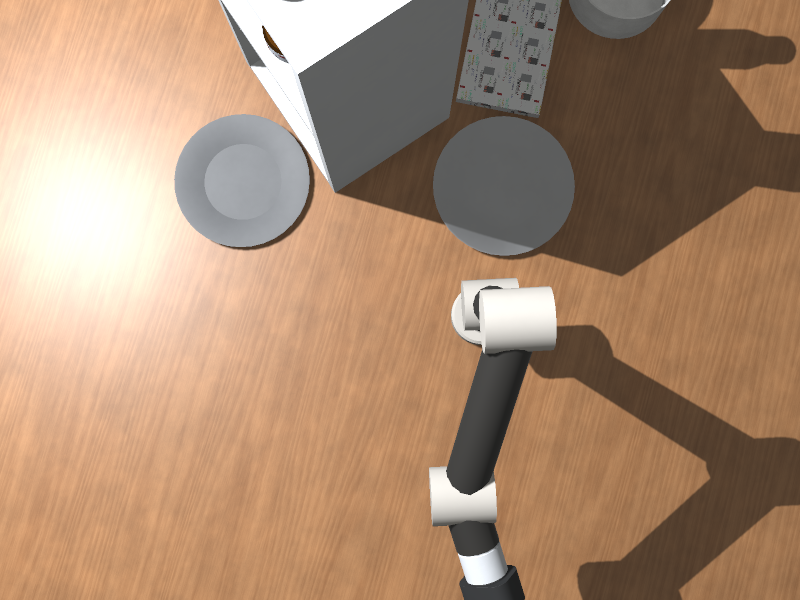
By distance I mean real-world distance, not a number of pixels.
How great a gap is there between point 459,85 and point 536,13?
17.9 cm

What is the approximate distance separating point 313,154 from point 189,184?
0.211 metres

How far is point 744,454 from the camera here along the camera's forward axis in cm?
165.4

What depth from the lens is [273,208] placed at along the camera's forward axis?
1.691 metres

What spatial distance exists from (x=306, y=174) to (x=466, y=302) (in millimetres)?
406

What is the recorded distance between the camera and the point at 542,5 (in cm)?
171.0

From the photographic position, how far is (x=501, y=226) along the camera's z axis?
1.689 m

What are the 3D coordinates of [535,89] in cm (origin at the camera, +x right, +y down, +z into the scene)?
(22.5, -35.0, 169.5)

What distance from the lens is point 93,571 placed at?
1637 mm

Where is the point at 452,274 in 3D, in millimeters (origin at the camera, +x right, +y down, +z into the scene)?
(87, -42, 1685)

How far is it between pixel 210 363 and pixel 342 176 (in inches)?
14.73

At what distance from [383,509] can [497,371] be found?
0.561m

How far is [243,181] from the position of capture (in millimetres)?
1697

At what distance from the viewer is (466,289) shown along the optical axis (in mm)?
1453

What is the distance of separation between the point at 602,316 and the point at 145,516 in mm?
810

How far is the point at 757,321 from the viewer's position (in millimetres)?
1676

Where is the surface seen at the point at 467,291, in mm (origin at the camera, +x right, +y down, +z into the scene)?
(96, -12, 1451)

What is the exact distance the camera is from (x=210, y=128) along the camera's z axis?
1696 mm
